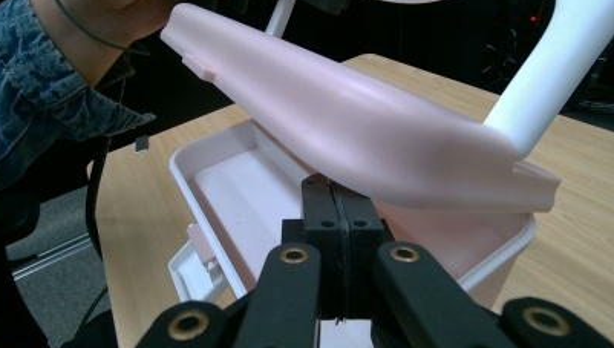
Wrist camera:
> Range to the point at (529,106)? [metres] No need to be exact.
~0.12m
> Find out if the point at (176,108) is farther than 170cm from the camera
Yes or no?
No
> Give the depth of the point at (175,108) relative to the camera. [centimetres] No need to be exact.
~125cm
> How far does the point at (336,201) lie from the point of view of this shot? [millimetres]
~92mm
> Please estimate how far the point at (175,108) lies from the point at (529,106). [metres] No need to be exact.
~1.29m
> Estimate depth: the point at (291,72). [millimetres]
~100mm
